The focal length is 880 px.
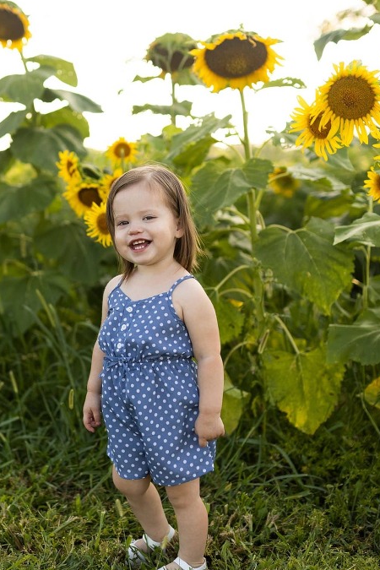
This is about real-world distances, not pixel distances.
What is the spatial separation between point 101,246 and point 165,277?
4.78 feet

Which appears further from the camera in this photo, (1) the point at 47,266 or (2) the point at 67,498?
(1) the point at 47,266

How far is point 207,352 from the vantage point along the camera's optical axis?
8.10 feet

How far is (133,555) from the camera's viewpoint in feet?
8.76

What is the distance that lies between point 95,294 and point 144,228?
5.66 feet

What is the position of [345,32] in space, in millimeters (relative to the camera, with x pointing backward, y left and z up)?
(-3231, -574, 929)

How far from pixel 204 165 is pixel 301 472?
116 cm

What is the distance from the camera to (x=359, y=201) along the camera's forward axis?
11.3 ft

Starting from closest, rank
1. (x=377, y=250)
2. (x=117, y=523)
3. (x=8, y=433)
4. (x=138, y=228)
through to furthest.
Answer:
(x=138, y=228), (x=117, y=523), (x=8, y=433), (x=377, y=250)

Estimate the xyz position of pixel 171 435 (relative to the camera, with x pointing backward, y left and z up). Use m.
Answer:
(-2.48, 0.05, -0.42)

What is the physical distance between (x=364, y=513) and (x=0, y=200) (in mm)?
2027

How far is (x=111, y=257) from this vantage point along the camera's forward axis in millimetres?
3950

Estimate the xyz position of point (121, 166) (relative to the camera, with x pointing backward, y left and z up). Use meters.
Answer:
(-3.55, 0.28, 0.48)

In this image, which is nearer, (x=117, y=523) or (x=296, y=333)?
(x=117, y=523)

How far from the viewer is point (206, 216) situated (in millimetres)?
3048

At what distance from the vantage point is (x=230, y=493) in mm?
3141

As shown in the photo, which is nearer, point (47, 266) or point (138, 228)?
point (138, 228)

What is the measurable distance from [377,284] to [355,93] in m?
0.86

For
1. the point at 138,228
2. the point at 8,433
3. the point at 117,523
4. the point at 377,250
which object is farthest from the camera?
the point at 377,250

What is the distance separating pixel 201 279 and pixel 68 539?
3.87 ft

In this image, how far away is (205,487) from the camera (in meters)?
3.17

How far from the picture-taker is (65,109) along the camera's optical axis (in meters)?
4.02

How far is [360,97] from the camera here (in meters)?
2.82
